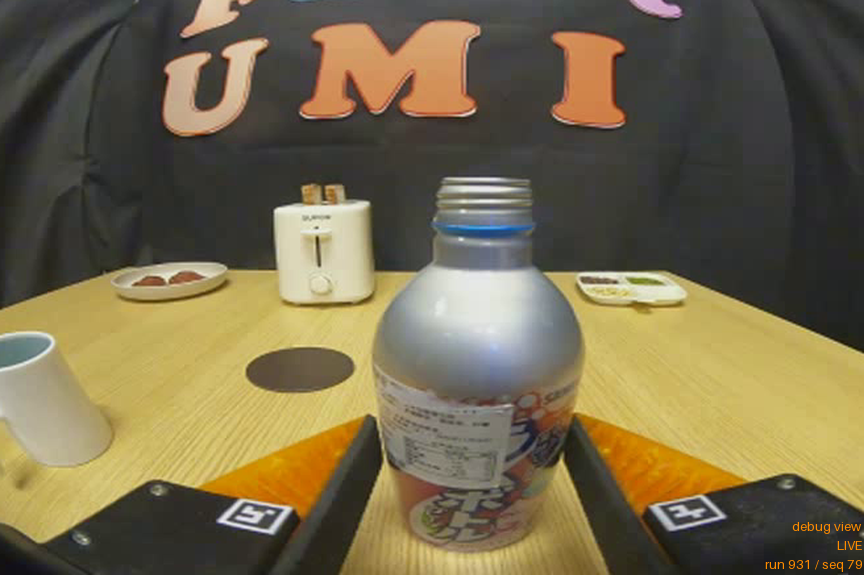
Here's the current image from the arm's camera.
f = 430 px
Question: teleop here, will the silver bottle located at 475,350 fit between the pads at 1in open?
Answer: no

